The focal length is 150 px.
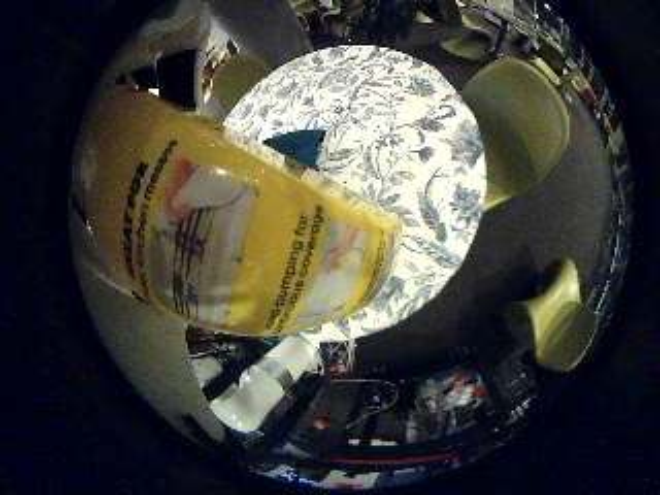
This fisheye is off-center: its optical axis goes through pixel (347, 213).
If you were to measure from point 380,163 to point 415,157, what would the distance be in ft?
0.24

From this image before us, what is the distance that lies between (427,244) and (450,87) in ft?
1.28

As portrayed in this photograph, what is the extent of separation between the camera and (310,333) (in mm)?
283

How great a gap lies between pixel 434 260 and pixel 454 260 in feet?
0.13

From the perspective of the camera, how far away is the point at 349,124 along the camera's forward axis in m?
0.34

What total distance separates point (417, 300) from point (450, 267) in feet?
0.28

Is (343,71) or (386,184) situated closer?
(386,184)

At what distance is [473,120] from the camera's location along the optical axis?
0.866 feet

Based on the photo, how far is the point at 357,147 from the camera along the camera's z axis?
324 millimetres

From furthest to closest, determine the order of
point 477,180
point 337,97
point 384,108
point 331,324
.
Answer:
point 337,97, point 384,108, point 331,324, point 477,180

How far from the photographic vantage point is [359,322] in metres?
0.26

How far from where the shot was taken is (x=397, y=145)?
0.992 ft

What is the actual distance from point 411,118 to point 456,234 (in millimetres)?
259

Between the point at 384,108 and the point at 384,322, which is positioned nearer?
the point at 384,322

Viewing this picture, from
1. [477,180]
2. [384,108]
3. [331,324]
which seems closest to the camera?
[477,180]

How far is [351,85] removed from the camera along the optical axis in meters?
0.36

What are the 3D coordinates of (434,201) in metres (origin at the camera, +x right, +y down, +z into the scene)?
(0.155, -0.010, 0.268)

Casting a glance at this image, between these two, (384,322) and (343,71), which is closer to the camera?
(384,322)

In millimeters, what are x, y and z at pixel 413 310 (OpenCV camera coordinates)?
(117, 194, 244)

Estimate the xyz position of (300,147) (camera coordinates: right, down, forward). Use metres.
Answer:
(-0.087, -0.102, 0.250)

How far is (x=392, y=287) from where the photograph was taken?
26.2 cm

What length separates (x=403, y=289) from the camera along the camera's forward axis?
0.840ft

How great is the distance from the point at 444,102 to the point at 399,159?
0.20 meters
